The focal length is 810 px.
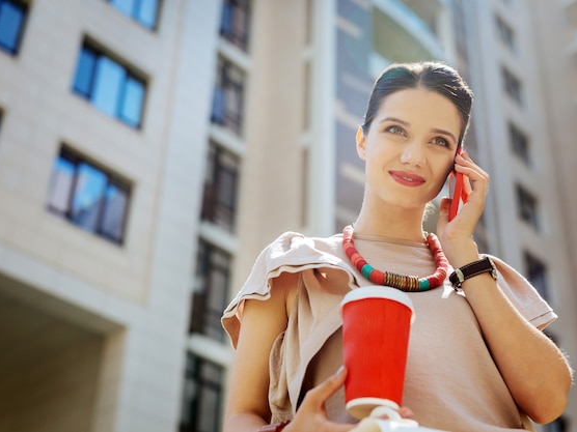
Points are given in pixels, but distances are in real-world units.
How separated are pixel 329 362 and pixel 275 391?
0.59ft

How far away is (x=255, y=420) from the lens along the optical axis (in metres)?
2.07

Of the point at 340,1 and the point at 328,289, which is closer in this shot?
the point at 328,289

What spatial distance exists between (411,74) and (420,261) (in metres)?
0.57

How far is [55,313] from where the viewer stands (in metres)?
12.6

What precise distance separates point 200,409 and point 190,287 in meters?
2.22

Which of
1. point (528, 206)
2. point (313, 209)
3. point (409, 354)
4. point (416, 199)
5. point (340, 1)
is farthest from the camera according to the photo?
point (528, 206)

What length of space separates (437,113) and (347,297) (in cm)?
86

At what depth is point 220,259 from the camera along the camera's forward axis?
1641 cm

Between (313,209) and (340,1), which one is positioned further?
(340,1)

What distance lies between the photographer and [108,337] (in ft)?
43.5

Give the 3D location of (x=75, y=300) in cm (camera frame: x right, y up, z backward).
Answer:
(-323, -129, -1223)

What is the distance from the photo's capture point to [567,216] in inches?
969

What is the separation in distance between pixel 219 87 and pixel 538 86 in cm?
1328

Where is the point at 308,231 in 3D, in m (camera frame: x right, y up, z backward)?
(0.42, -0.32, -16.61)

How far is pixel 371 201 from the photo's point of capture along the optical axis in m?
2.50

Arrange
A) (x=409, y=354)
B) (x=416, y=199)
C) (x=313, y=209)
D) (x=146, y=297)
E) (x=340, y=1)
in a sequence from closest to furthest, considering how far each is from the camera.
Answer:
(x=409, y=354) < (x=416, y=199) < (x=146, y=297) < (x=313, y=209) < (x=340, y=1)

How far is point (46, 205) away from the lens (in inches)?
493

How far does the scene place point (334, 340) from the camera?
2.12m

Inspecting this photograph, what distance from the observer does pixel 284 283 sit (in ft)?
7.59

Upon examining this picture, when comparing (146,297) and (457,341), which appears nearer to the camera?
(457,341)

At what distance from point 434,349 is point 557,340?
21074 millimetres

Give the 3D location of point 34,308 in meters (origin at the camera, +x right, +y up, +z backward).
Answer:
(-3.91, -1.42, -12.45)
